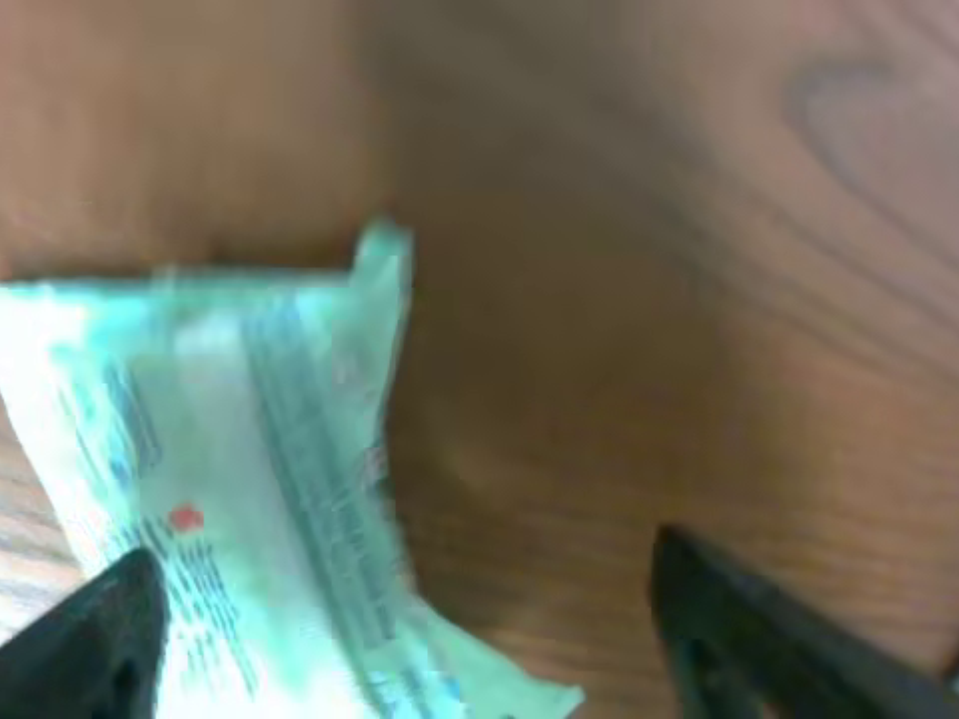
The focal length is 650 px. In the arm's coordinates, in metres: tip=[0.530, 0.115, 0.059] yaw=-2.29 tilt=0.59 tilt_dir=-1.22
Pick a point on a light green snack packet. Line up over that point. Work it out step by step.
Light green snack packet: at (192, 382)
Going straight down, the gripper lands at: (327, 538)
Offset right in the image ≈ -0.028 m
Offset up in the image ≈ 0.032 m
Image right, in the arm's axes = (cos(yaw), sin(yaw)) = (cos(-2.29), sin(-2.29)) = (-0.659, -0.752)
Image up, in the arm's axes = (-sin(yaw), cos(yaw)) = (0.752, -0.659)
Move = offset right * image right + offset up * image up = -0.028 * (-0.659, -0.752) + 0.032 * (0.752, -0.659) = (0.043, 0.000) m
Target = tip + move = (0.530, 0.115) + (0.043, 0.000) = (0.573, 0.115) m
Length of the move = sqrt(0.043^2 + 0.000^2) = 0.043 m
Lined up already (within 0.02 m)? 0.043 >= 0.02, so no
